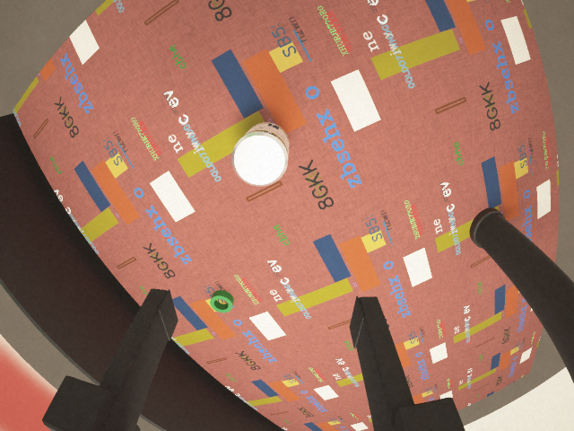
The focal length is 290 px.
**Question:** Pixel (x=398, y=333) is how far from the camera? Reply in plain English.
**Answer:** Pixel (x=398, y=333) is at a depth of 65.3 cm.

**Question:** Give an estimate of the distance between the can at (x=261, y=154) and pixel (x=214, y=345). Reply in plain English.
**Answer:** The real-world distance between the can at (x=261, y=154) and pixel (x=214, y=345) is approximately 55.1 cm.

**Question:** Nearer to camera: pixel (x=180, y=301), or the can at (x=261, y=154)? Reply in plain English.
**Answer:** Weighing pixel (x=180, y=301) against the can at (x=261, y=154) for camera distance, the nearer is the can at (x=261, y=154).

**Question:** Tell me the distance between pixel (x=531, y=354) and pixel (x=266, y=430). Reply in plain English.
**Answer:** Measured point to point, pixel (x=531, y=354) and pixel (x=266, y=430) are 110.2 cm apart.

**Question:** Tell me if pixel (x=282, y=240) is nearer to the camera than 100 cm. Yes or no?
**Answer:** Yes

**Question:** Give me the range from the camera to pixel (x=377, y=220). Reply in plain English.
**Answer:** Measured from the camera, pixel (x=377, y=220) is 51.6 cm away.

